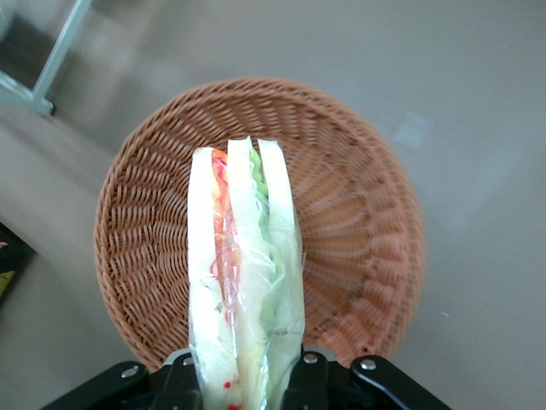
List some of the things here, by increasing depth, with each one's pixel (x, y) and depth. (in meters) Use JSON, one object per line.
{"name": "brown wicker basket", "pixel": [362, 229], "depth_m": 0.309}
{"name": "light blue metal frame", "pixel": [13, 92], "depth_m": 0.326}
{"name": "black box", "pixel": [14, 253], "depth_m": 0.361}

